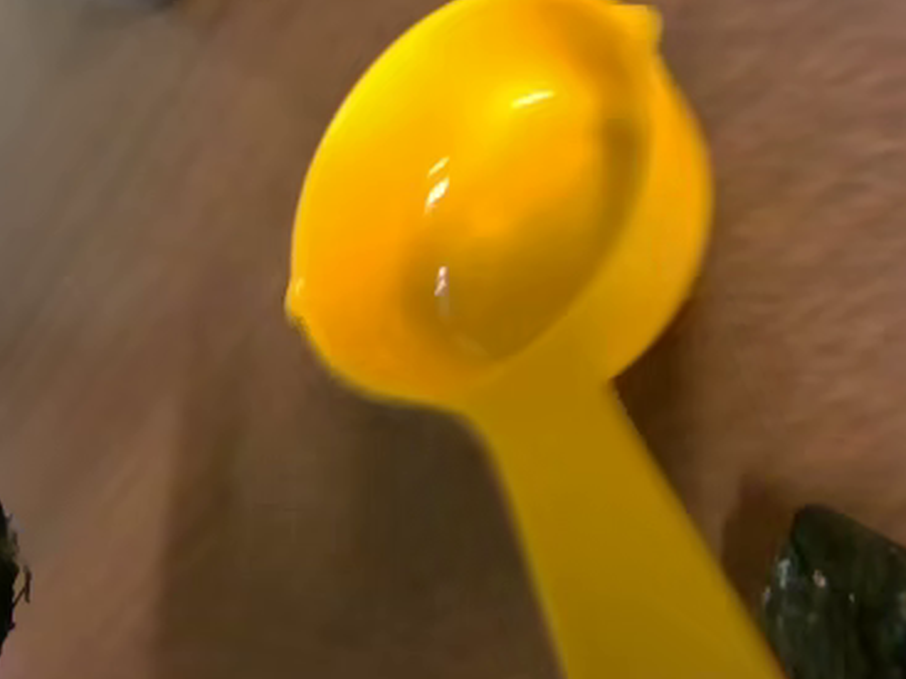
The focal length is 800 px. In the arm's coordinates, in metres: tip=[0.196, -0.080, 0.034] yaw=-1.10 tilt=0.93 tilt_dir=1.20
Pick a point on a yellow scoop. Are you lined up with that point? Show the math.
Yellow scoop: at (504, 211)
Going straight down, the gripper lands at: (598, 509)
Error right in the image ≈ -0.011 m
Error up in the image ≈ 0.051 m
Image right, in the arm's axes = (cos(yaw), sin(yaw)) = (cos(-1.10), sin(-1.10)) = (0.454, -0.891)
Image up, in the arm's axes = (-sin(yaw), cos(yaw)) = (0.891, 0.454)
Move = error right × image right + error up × image up = -0.011 × (0.454, -0.891) + 0.051 × (0.891, 0.454) = (0.040, 0.033) m
New position = tip + move = (0.196, -0.080) + (0.040, 0.033) = (0.236, -0.047) m
Length of the move = √(0.040² + 0.033²) = 0.052 m
Lined up (within 0.02 m)? 0.052 ≥ 0.02, so no
